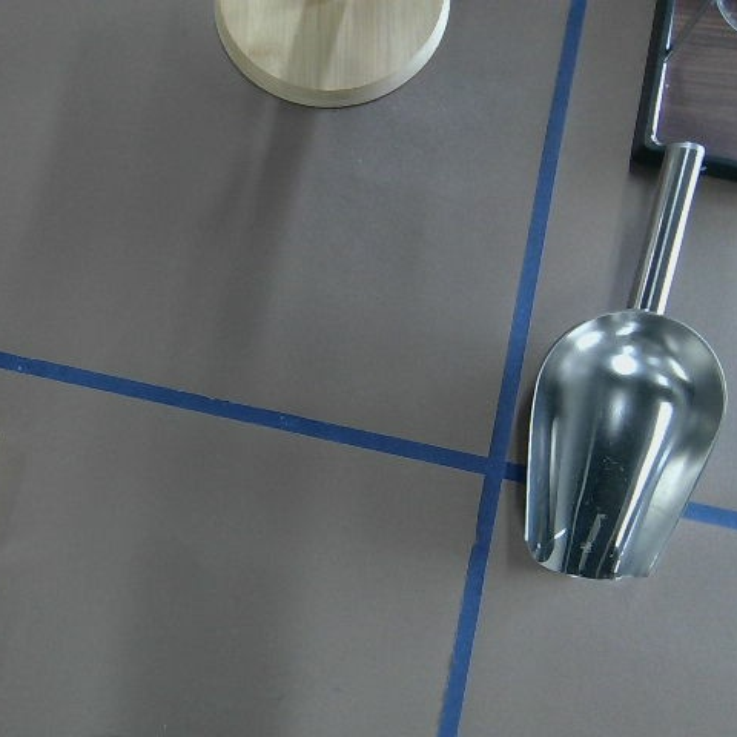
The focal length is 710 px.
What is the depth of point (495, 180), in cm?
43.8
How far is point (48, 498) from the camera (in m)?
0.416
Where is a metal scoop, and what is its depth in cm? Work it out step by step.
Pixel: (627, 410)
Endpoints: (562, 337), (723, 388)
Size in the image = √((723 - 562)² + (388 - 337)²) = 169 px
Actual size ≈ 8.4 cm
Distance = focal length · actual size / size in the image = 710 · 8.4 / 169 = 35.3 cm
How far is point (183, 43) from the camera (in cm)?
46.3
